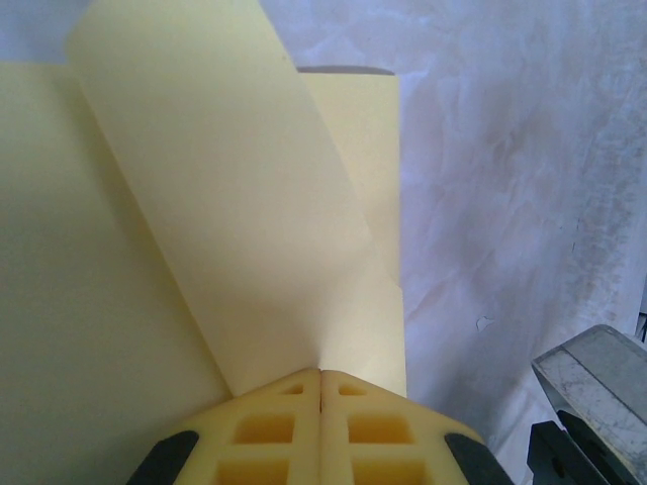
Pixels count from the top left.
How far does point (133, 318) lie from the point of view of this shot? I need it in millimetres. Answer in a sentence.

Its depth is about 63 mm.

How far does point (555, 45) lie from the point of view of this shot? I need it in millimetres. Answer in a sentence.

Its depth is about 160 mm.

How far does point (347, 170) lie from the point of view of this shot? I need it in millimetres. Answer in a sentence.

Its depth is about 90 mm.

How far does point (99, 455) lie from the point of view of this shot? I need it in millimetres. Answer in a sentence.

Its depth is about 63 mm.

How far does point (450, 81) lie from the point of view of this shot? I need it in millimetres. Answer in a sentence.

Its depth is about 112 mm.

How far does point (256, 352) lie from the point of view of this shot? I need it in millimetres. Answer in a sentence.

Its depth is about 76 mm.

